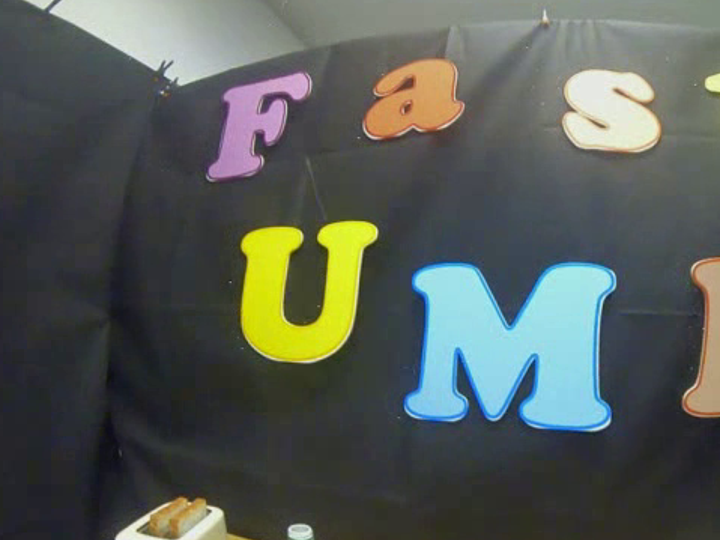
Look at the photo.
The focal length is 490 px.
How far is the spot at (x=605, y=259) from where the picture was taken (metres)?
0.747 m.
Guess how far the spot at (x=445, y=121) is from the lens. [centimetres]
93.6 cm.
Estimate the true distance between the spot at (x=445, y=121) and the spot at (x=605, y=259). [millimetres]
441 mm.
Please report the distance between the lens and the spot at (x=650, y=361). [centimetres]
67.9 cm.
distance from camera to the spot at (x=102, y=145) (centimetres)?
124.1 cm.
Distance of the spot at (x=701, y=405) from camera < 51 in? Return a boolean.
True
